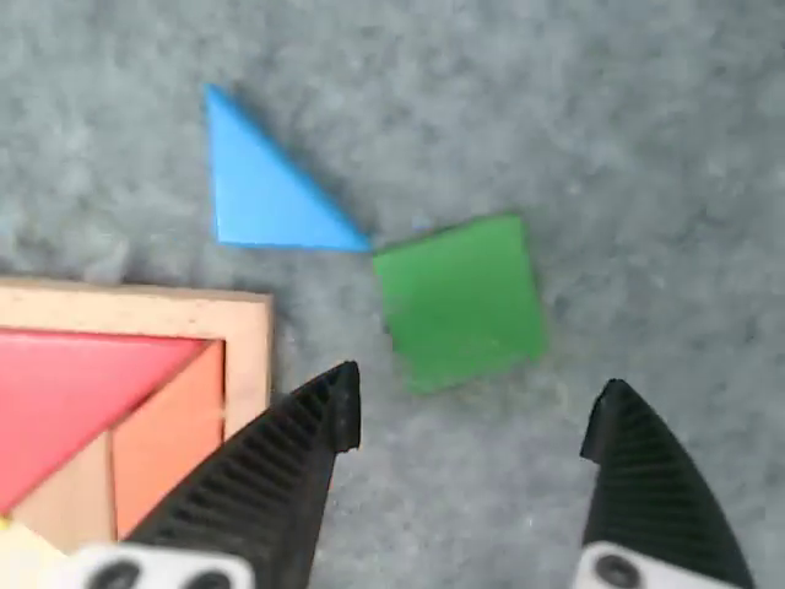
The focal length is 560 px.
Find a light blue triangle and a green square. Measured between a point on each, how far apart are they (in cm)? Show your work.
Light blue triangle: pixel (264, 198), depth ~ 13.1 cm
Green square: pixel (460, 300), depth ~ 14.1 cm
Offset across the image ~ 5.3 cm
Depth offset = 14.1 - 13.1 = 1.0 cm
Distance = sqrt(offset across the image**2 + depth offset**2) = sqrt(5.3**2 + 1.0**2) = 5.4 cm
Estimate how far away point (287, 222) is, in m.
0.133
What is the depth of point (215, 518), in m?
0.084
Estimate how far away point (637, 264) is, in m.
0.149
